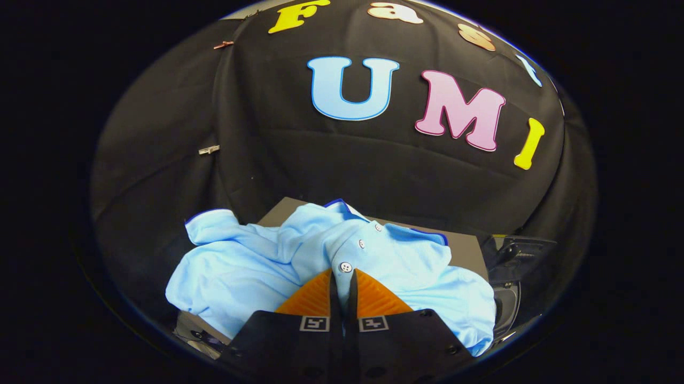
Pixel column 285, row 191 is it farther from camera than pixel column 309, row 130? Yes or no?
yes
Distance between pixel column 447, row 127 and pixel column 282, row 136 please
66.0 centimetres
Which of these is closer to the viewer: pixel column 461, row 102 or pixel column 282, row 136?
pixel column 461, row 102
i need the depth for pixel column 378, row 100
52.0 centimetres
